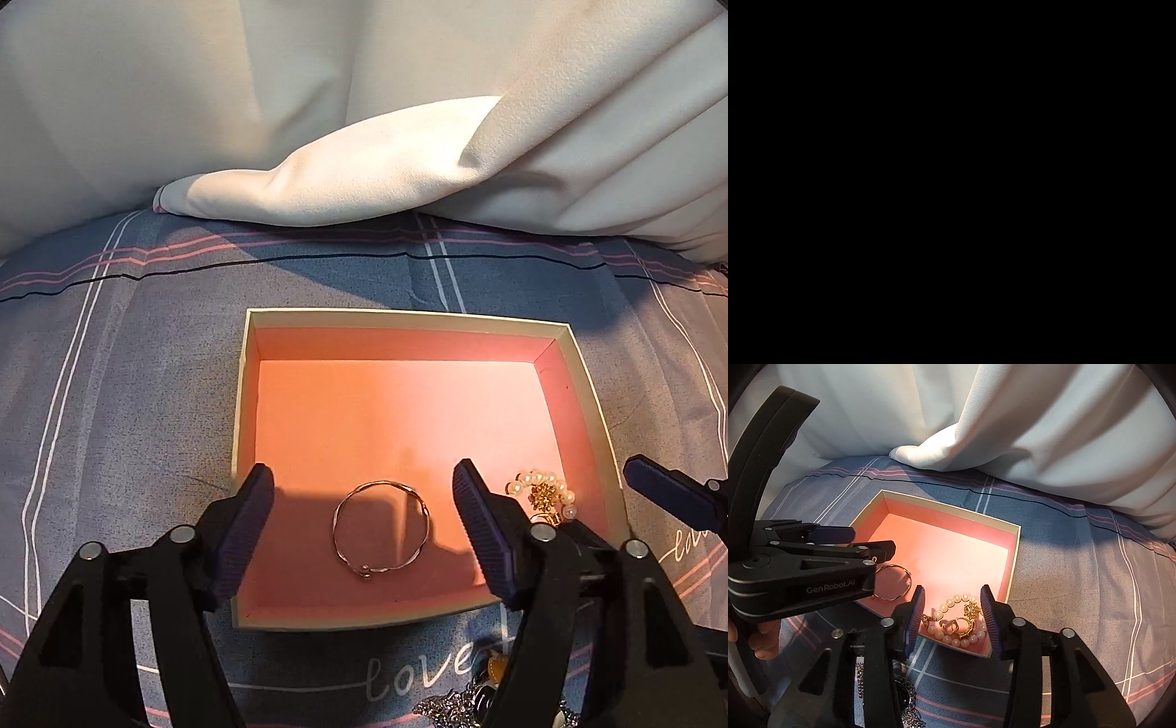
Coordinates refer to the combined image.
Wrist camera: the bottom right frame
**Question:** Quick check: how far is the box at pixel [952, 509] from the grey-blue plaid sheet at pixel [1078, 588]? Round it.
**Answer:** The distance separating the box at pixel [952, 509] and the grey-blue plaid sheet at pixel [1078, 588] is roughly 8 inches.

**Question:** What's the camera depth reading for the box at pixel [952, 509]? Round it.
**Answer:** From the viewpoint of this photo, the box at pixel [952, 509] is 9 inches away.

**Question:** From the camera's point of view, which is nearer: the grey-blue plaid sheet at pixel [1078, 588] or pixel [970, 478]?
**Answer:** Of the two, the grey-blue plaid sheet at pixel [1078, 588] and pixel [970, 478], the one nearest the camera is the grey-blue plaid sheet at pixel [1078, 588].

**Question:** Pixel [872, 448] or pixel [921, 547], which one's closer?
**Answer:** Checking pixel [921, 547] against pixel [872, 448], the one with less depth is pixel [921, 547].

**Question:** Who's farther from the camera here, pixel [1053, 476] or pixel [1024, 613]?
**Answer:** Of pixel [1053, 476] and pixel [1024, 613], the one with the larger depth is pixel [1053, 476].

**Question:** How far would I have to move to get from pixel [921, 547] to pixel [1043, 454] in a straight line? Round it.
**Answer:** The distance from pixel [921, 547] to pixel [1043, 454] is 8 inches.

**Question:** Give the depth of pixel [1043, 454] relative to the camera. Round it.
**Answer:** Relative to the camera, pixel [1043, 454] sits at a depth of 7 inches.

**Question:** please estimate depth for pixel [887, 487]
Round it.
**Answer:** The estimated depth of pixel [887, 487] from the camera is 13 inches.

